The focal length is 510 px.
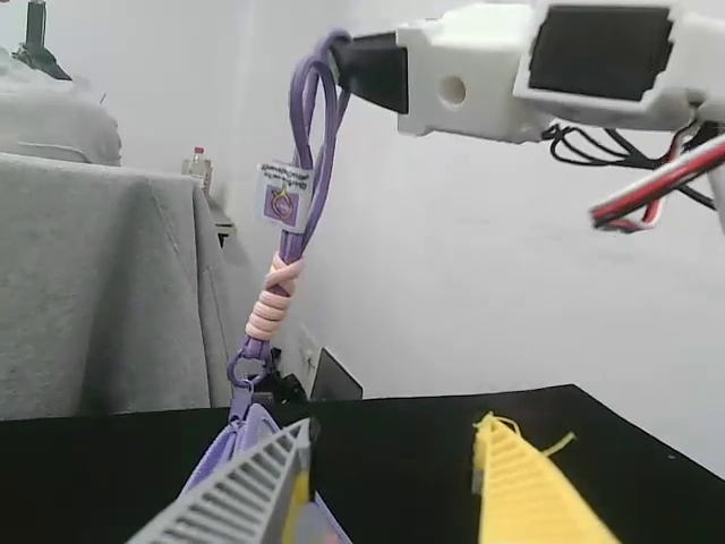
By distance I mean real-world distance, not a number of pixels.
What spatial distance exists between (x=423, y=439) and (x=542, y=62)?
47.7 centimetres

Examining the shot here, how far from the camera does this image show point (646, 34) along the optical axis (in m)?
0.149

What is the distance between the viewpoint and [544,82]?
167 millimetres

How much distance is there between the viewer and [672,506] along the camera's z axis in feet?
1.727

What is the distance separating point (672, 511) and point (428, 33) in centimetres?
55.1

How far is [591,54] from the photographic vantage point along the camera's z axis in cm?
15.8

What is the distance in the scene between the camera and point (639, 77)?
15.2 centimetres

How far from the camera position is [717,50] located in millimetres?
145

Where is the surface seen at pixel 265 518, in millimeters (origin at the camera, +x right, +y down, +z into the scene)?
(-13, 40, 82)

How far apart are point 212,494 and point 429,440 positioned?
20.59 inches

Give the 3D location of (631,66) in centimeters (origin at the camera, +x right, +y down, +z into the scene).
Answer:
(8.3, -5.9, 15.2)

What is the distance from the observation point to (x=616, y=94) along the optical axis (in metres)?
0.156

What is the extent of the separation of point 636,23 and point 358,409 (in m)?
0.511

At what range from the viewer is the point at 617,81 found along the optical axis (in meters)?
0.155
